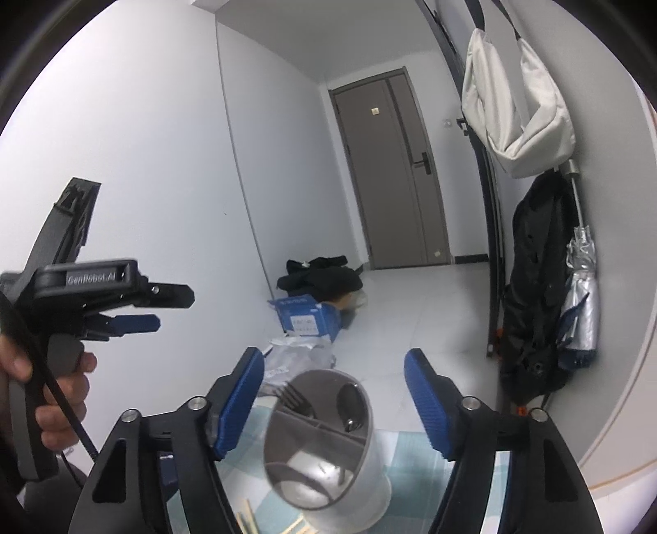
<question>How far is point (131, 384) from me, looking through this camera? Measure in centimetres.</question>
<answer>Around 67.1 centimeters</answer>
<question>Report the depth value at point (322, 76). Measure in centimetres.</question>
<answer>Around 203.1 centimeters</answer>
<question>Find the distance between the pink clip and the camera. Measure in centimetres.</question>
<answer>Not visible</answer>
